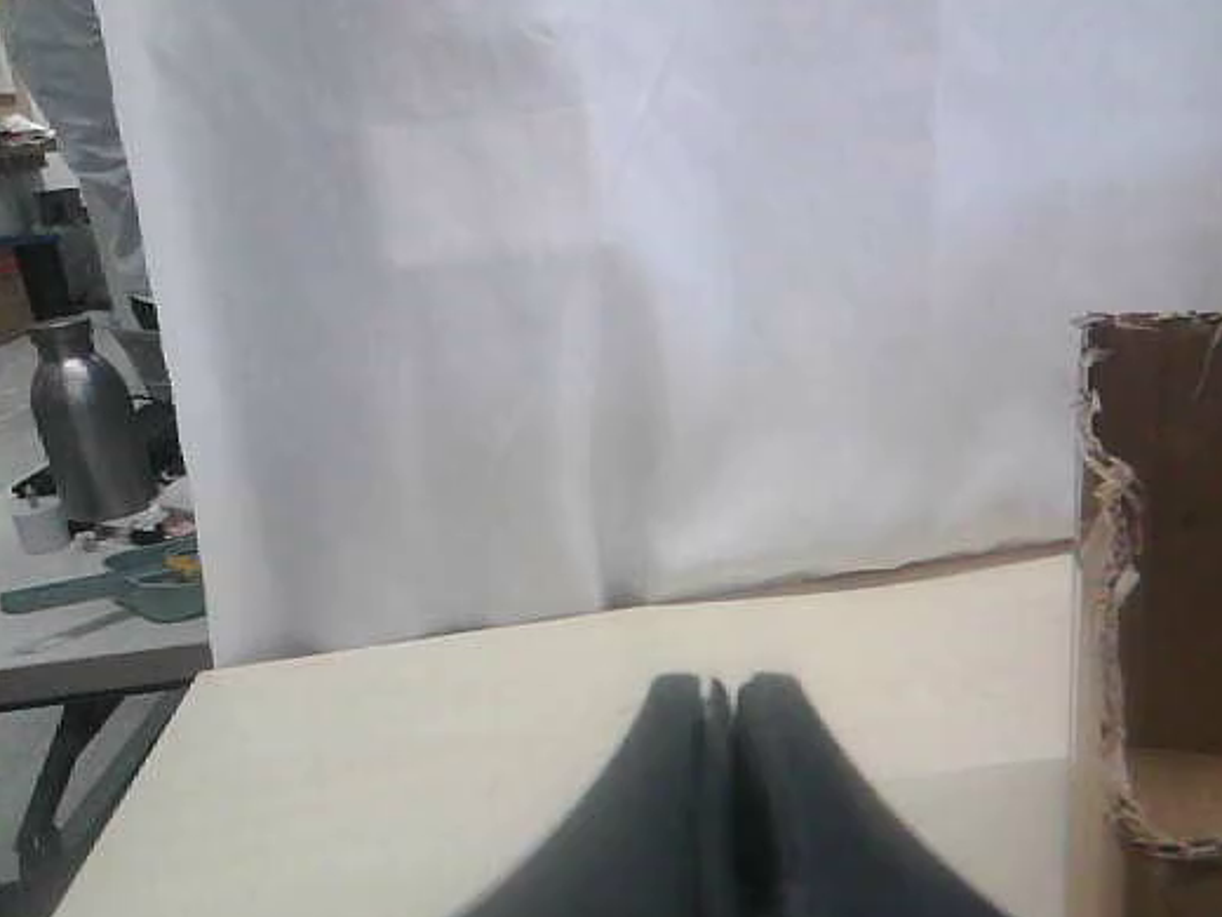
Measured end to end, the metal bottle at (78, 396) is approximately 16.3 cm.
